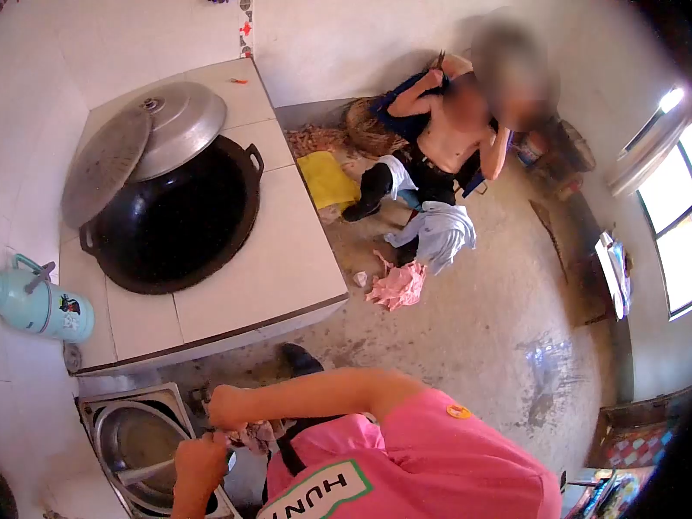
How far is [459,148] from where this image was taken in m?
1.103

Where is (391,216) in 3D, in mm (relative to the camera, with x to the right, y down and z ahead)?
(260, -241, 1488)

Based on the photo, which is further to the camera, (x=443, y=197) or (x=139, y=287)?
(x=443, y=197)

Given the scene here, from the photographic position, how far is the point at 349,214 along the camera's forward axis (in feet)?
4.484

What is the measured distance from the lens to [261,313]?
61.1cm

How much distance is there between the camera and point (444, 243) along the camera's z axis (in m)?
1.164

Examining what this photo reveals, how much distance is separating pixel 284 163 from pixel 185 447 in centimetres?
78.7

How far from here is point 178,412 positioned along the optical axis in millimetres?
484

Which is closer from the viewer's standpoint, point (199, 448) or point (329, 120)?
point (199, 448)

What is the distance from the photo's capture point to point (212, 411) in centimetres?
35.7

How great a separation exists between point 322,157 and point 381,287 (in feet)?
2.677

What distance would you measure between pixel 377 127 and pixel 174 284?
4.800 ft

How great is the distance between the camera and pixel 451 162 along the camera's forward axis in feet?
3.787

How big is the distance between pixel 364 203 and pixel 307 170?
1.288 feet

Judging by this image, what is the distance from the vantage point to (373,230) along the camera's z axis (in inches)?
58.91

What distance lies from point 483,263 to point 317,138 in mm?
1366

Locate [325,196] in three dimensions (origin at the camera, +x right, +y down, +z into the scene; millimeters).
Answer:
(-109, -335, 1397)

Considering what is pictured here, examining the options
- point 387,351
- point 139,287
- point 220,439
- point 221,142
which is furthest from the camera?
point 387,351

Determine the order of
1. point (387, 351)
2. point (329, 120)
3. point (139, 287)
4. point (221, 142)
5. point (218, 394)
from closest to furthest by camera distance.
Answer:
1. point (218, 394)
2. point (139, 287)
3. point (221, 142)
4. point (387, 351)
5. point (329, 120)

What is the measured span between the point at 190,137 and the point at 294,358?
100.2 centimetres

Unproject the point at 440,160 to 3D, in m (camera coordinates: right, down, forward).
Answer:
(0.466, -0.464, 1.159)

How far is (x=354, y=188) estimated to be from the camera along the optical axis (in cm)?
154.0

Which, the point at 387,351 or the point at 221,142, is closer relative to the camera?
the point at 221,142
